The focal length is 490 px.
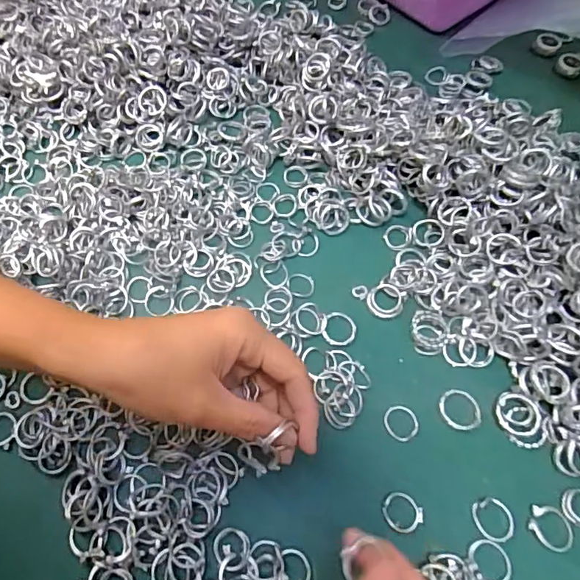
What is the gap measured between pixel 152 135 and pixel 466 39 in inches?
12.10

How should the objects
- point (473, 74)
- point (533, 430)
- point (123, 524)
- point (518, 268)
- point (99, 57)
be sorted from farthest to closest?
point (473, 74) → point (99, 57) → point (518, 268) → point (533, 430) → point (123, 524)

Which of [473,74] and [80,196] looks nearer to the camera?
[80,196]

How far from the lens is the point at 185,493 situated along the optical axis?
29.4cm

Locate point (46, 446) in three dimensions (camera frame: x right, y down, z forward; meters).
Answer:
(-0.148, 0.093, 0.295)

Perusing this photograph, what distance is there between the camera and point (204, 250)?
1.188ft

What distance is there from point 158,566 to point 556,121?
0.431 m

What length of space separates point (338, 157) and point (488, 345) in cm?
17.5

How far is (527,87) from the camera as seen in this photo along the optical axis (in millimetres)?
468

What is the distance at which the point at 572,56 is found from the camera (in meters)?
0.468

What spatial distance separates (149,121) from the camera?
0.407 metres

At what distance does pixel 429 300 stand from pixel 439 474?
109mm

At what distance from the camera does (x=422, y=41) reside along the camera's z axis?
18.99 inches

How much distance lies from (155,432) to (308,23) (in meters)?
0.405

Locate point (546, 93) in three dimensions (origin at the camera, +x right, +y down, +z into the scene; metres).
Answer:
(0.235, -0.184, 0.467)

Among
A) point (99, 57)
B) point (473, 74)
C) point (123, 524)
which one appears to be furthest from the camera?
point (473, 74)

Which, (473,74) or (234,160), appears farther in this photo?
(473,74)

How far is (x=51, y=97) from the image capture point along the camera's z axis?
39.7cm

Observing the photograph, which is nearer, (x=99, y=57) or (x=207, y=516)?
(x=207, y=516)

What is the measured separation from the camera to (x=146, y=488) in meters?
0.297

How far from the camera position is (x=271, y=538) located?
29.4 centimetres

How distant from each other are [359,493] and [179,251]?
0.636ft

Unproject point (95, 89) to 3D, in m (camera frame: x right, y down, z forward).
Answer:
(-0.172, -0.177, 0.397)
